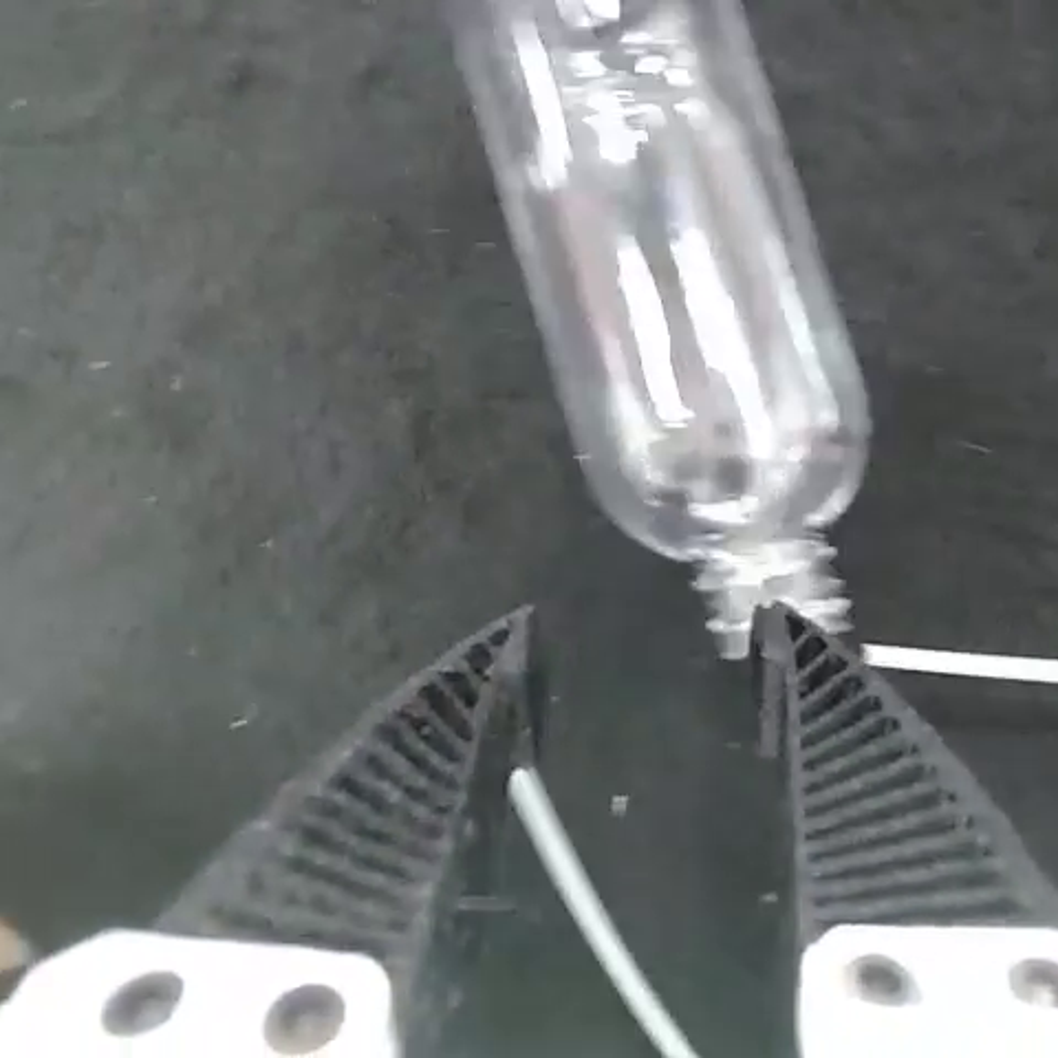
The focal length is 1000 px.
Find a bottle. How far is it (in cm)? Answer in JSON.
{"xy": [635, 199], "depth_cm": 15.4}
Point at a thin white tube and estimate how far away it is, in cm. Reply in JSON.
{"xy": [536, 814], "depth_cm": 16.1}
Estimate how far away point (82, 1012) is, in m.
0.072
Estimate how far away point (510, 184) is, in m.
0.172
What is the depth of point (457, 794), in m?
0.098
